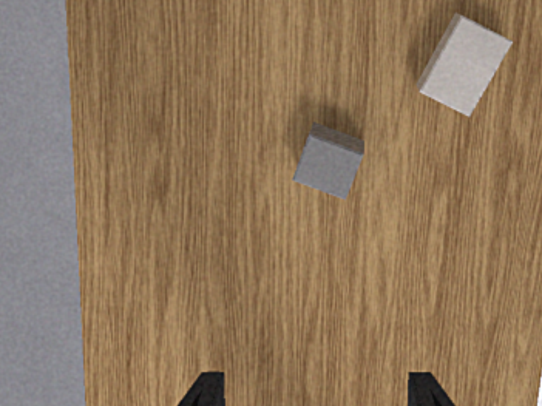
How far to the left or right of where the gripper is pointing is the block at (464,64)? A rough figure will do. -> Right 9 cm
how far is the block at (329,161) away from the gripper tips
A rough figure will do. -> 28 cm
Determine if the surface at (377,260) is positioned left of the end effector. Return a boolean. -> False
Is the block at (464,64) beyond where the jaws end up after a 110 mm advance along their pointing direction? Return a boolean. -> True
